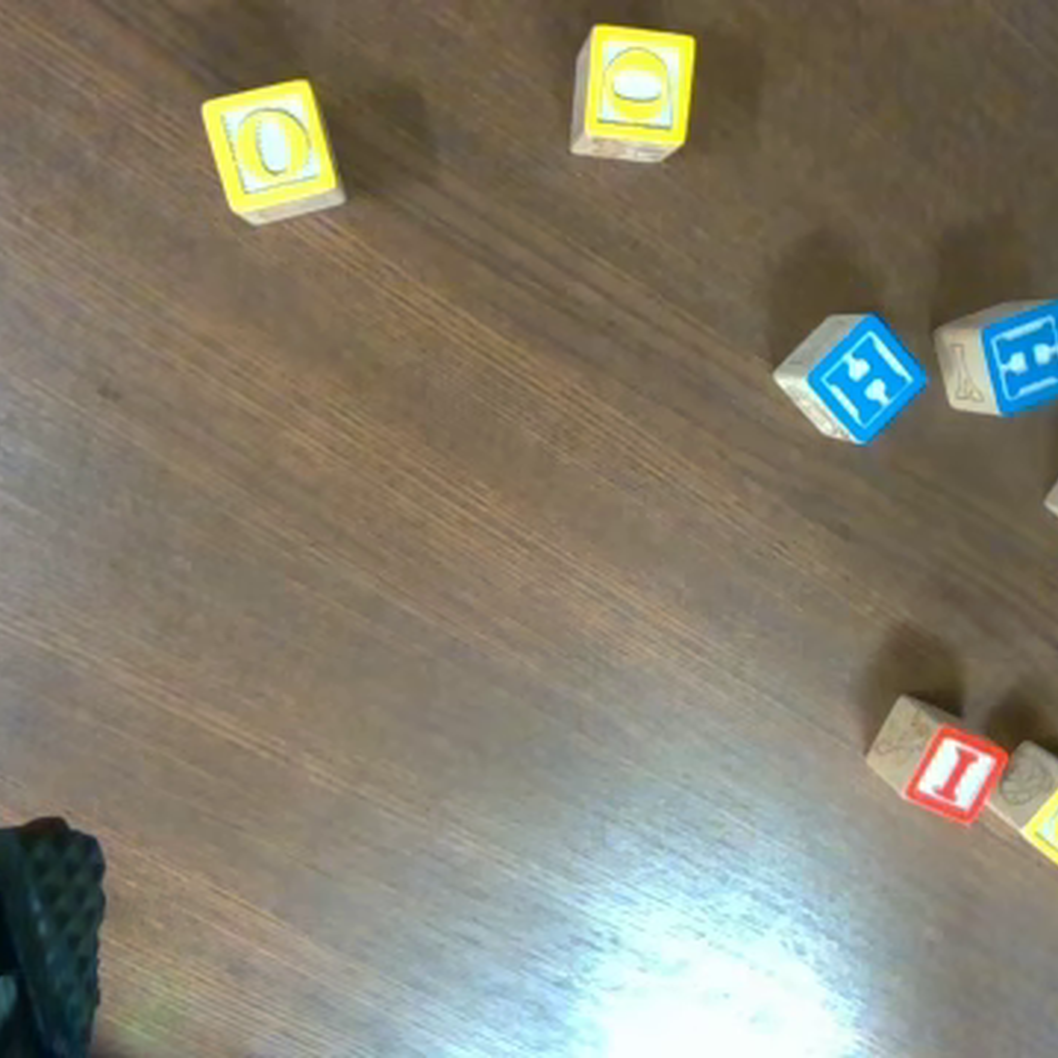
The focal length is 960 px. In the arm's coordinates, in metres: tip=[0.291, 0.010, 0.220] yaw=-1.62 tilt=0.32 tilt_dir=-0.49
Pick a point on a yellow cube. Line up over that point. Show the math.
Yellow cube: pixel (268, 142)
Where the gripper would land: (471, 515)
Error right in the picture ≈ -0.055 m
Error up in the picture ≈ 0.110 m
Picture right, in the arm's axes = (cos(yaw), sin(yaw)) = (cos(-1.62), sin(-1.62)) = (-0.049, -0.999)
Picture up, in the arm's axes = (-sin(yaw), cos(yaw)) = (0.999, -0.049)
Move = error right · picture right + error up · picture up = -0.055 · (-0.049, -0.999) + 0.110 · (0.999, -0.049) = (0.113, 0.050) m
New position = tip + move = (0.291, 0.010) + (0.113, 0.050) = (0.404, 0.060) m
Distance to move = √(0.113² + 0.050²) = 0.124 m
Lined up already (within 0.02 m)? 0.124 ≥ 0.02, so no
